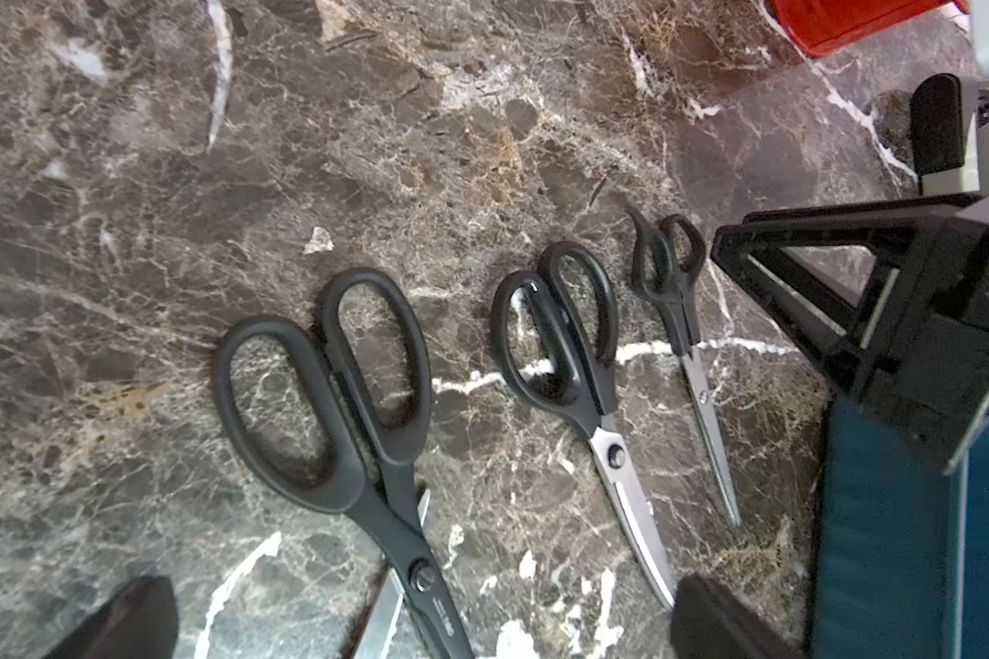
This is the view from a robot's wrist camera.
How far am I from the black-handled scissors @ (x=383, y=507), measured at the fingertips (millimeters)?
89
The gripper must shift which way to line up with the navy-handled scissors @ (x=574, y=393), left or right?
right
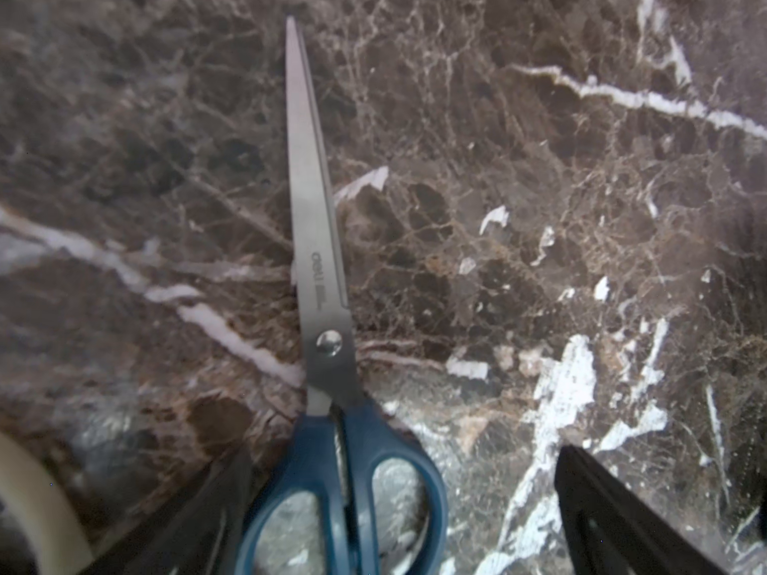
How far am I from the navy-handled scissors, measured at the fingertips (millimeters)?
27
